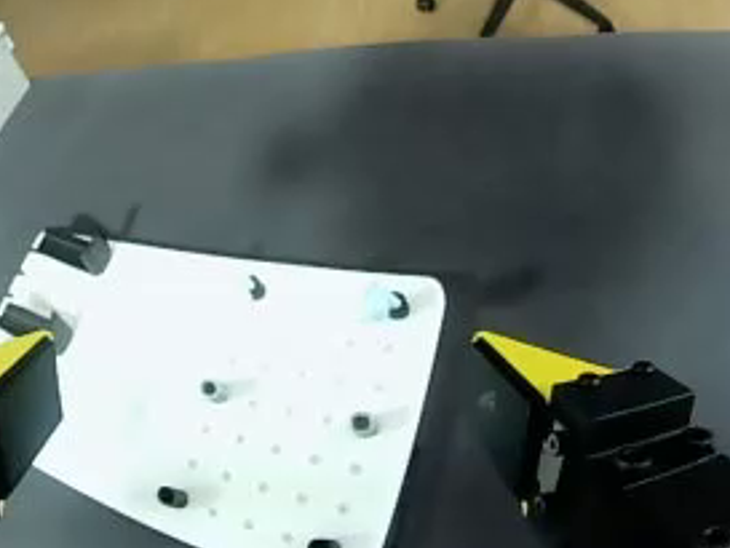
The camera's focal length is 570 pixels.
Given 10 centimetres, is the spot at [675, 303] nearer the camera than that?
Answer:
no
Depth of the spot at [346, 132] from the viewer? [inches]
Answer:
14.1 inches from the camera.
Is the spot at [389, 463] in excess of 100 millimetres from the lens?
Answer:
yes
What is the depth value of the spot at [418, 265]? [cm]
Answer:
It's 29.7 centimetres away.
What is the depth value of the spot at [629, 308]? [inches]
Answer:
Its depth is about 10.0 inches.
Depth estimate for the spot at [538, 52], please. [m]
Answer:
Roughly 0.344 metres from the viewpoint.
